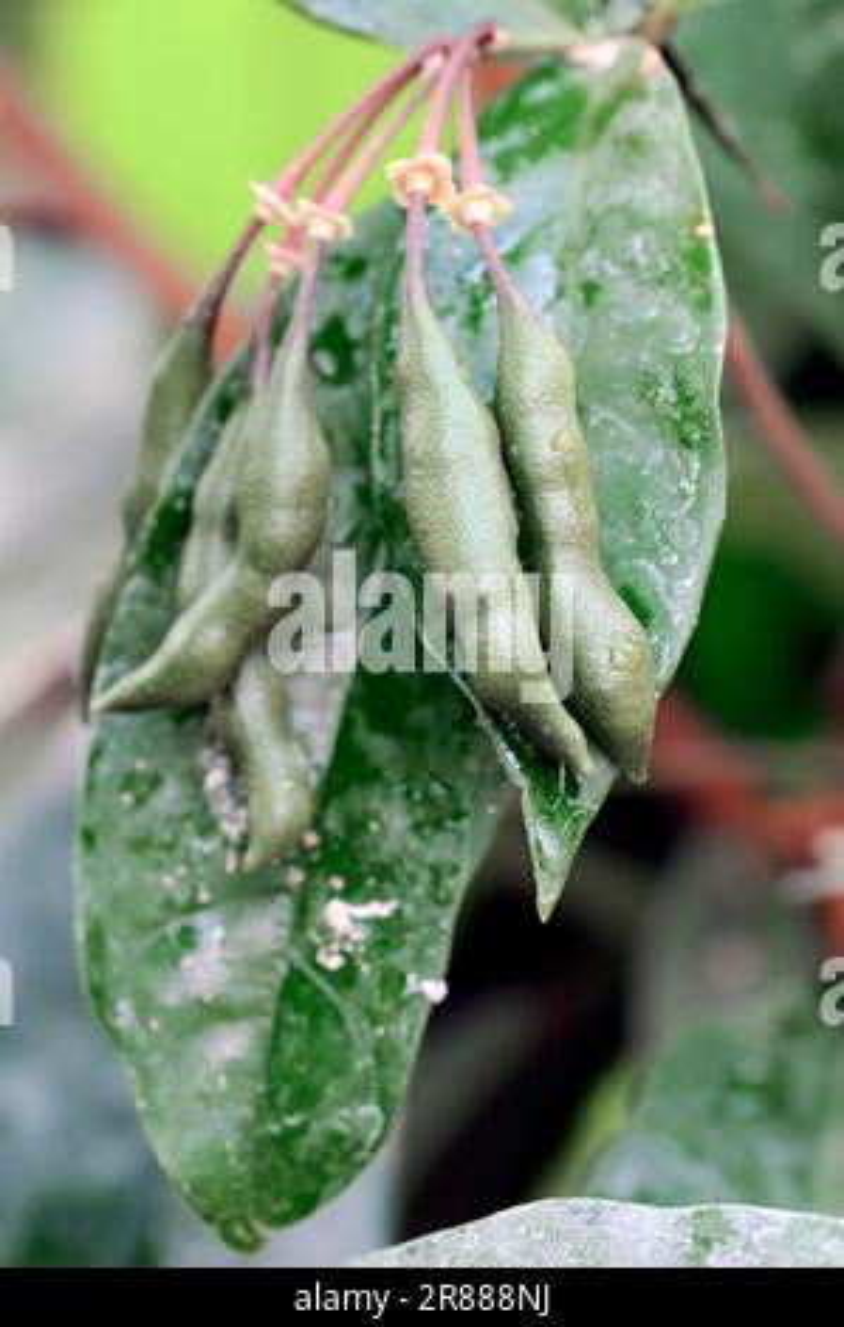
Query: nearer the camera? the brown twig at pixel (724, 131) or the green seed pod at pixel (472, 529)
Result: green seed pod
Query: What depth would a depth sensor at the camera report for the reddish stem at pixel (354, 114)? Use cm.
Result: 26.4
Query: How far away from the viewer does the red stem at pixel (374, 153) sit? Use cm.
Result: 26.4
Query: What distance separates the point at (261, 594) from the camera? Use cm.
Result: 25.4
